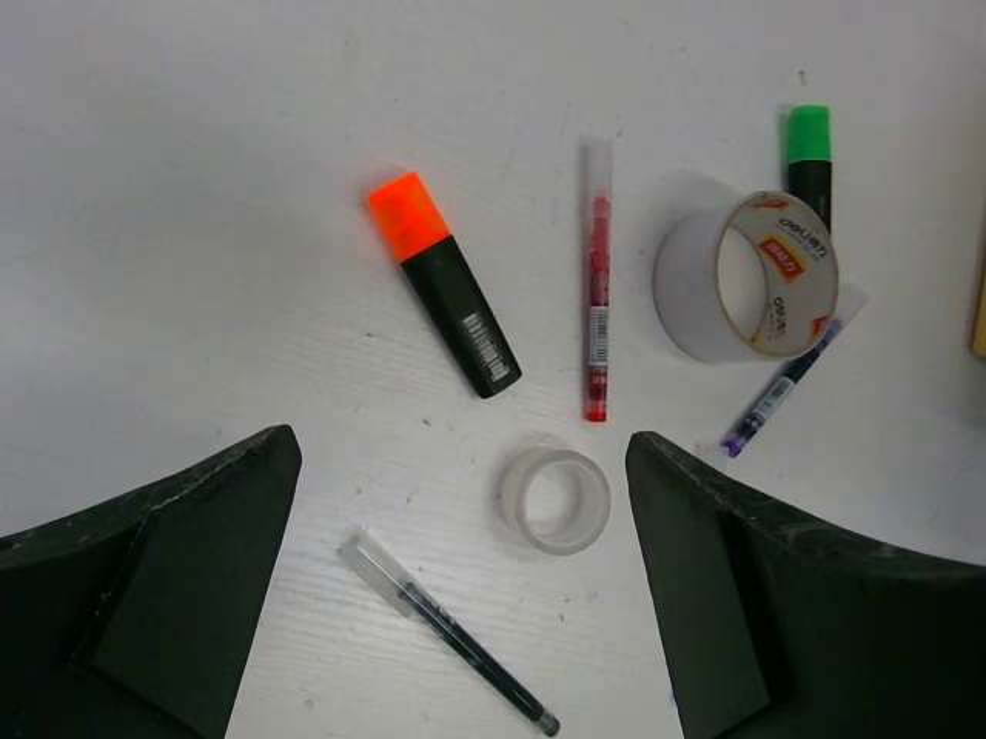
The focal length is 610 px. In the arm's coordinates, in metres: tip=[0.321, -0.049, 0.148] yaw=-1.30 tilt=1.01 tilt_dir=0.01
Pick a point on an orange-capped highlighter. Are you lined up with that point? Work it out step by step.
Orange-capped highlighter: pixel (419, 237)
Going straight down, the gripper lands at: (357, 432)
Error right in the image ≈ 0.021 m
Error up in the image ≈ 0.084 m
Image right, in the arm's axes = (cos(yaw), sin(yaw)) = (cos(-1.30), sin(-1.30)) = (0.267, -0.964)
Image up, in the arm's axes = (-sin(yaw), cos(yaw)) = (0.964, 0.267)
Move = error right × image right + error up × image up = 0.021 × (0.267, -0.964) + 0.084 × (0.964, 0.267) = (0.087, 0.002) m
New position = tip + move = (0.321, -0.049) + (0.087, 0.002) = (0.408, -0.047) m
Distance to move = √(0.087² + 0.002²) = 0.087 m
Lined up (within 0.02 m)? 0.087 ≥ 0.02, so no
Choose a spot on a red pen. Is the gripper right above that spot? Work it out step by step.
Red pen: pixel (596, 150)
Going straight down, the gripper lands at: (357, 432)
Error right in the image ≈ 0.117 m
Error up in the image ≈ 0.144 m
Image right, in the arm's axes = (cos(yaw), sin(yaw)) = (cos(-1.30), sin(-1.30)) = (0.267, -0.964)
Image up, in the arm's axes = (-sin(yaw), cos(yaw)) = (0.964, 0.267)
Move = error right × image right + error up × image up = 0.117 × (0.267, -0.964) + 0.144 × (0.964, 0.267) = (0.170, -0.074) m
New position = tip + move = (0.321, -0.049) + (0.170, -0.074) = (0.491, -0.123) m
Distance to move = √(0.170² + (-0.074)²) = 0.185 m
Lined up (within 0.02 m)? 0.185 ≥ 0.02, so no
